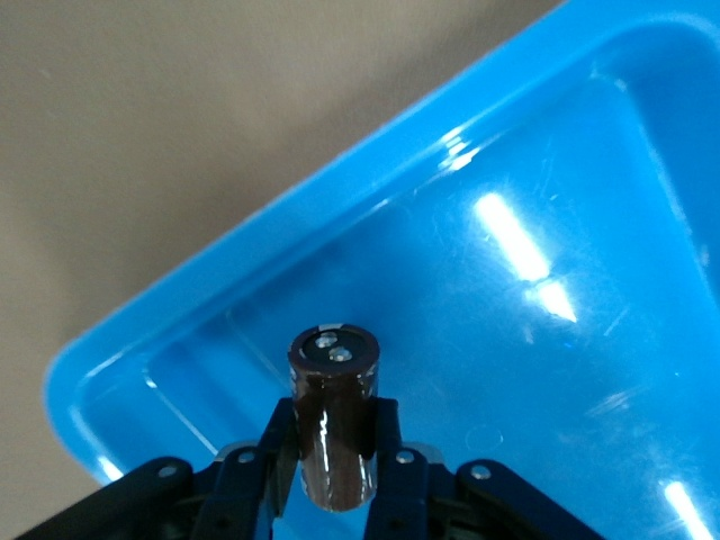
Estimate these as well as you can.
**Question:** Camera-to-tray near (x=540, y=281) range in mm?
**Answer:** Measured from the camera, the tray near (x=540, y=281) is 166 millimetres away.

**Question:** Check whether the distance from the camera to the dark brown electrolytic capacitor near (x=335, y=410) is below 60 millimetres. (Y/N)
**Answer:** N

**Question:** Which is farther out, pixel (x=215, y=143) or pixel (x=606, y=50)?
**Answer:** In terms of distance to the camera, between pixel (x=215, y=143) and pixel (x=606, y=50) the larger belongs to pixel (x=215, y=143).

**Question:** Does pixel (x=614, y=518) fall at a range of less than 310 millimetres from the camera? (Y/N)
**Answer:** Y

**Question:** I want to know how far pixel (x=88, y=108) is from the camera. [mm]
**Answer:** The depth of pixel (x=88, y=108) is 152 millimetres.

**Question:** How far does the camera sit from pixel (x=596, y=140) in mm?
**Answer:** From where the picture was taken, pixel (x=596, y=140) is about 147 millimetres away.

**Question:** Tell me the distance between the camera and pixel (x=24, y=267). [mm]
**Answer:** Pixel (x=24, y=267) has a depth from the camera of 173 millimetres.

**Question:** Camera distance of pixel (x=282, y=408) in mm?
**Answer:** The camera depth at pixel (x=282, y=408) is 152 millimetres.

